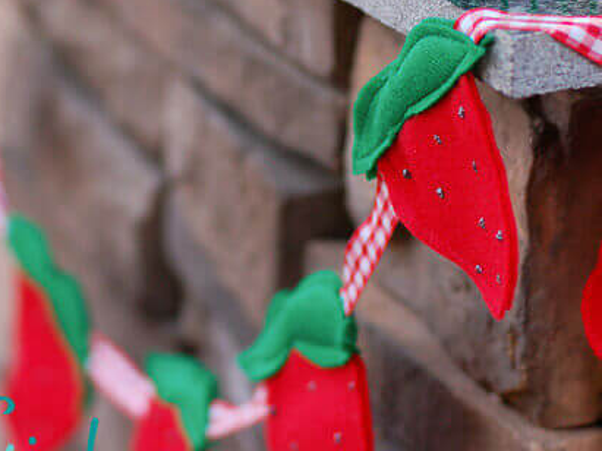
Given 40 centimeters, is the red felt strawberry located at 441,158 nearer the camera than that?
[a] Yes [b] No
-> [b] No
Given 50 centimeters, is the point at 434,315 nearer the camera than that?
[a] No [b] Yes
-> [a] No
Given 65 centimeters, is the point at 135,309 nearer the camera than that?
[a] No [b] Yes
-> [a] No
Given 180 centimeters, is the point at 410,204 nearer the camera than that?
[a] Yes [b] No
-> [a] Yes
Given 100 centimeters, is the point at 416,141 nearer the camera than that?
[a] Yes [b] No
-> [a] Yes
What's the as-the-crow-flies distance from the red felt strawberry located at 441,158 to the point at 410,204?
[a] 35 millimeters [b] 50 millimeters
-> [a] 35 millimeters
